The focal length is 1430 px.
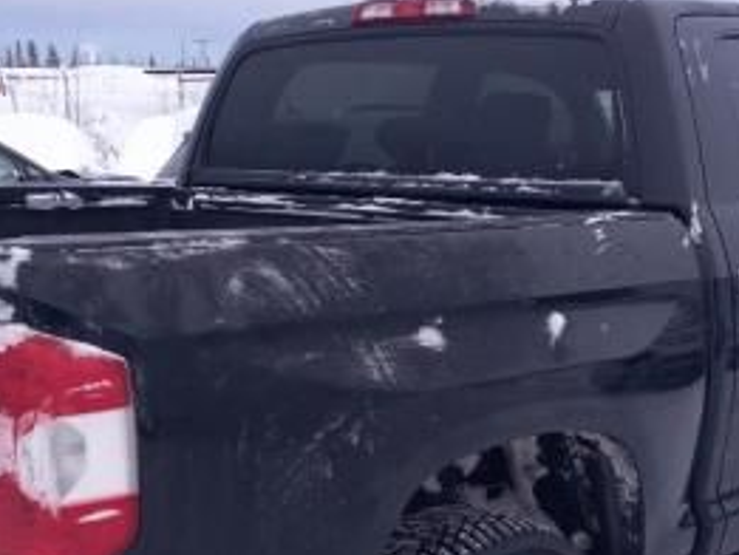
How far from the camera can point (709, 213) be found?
348 cm

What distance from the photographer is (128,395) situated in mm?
2215

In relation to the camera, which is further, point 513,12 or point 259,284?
point 513,12

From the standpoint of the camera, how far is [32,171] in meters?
9.12

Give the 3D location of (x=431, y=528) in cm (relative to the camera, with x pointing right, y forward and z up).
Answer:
(13, 289, -51)

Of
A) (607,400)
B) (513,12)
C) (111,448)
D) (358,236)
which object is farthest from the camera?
(513,12)

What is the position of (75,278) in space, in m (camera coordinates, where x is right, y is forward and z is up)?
(-0.45, 2.18, 0.00)

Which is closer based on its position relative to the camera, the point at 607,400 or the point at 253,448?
the point at 253,448

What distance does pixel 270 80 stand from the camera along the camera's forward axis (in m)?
4.41

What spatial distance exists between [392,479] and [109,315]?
698 mm

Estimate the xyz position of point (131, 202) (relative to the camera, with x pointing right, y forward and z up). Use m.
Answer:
(-0.75, 4.53, 0.23)

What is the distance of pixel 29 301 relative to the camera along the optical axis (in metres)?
2.14

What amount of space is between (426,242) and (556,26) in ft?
3.71

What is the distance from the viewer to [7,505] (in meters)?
2.17

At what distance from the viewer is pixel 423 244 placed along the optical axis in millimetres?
2746

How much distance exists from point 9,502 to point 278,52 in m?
2.47

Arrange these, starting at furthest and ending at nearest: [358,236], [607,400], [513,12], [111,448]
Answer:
[513,12]
[607,400]
[358,236]
[111,448]

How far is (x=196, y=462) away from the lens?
7.57 feet

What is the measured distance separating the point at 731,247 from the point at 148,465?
1800 mm

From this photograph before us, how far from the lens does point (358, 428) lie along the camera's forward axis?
256 cm

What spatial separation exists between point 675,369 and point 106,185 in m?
2.14

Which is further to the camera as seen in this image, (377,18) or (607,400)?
(377,18)

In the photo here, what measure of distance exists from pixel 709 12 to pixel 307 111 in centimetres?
117
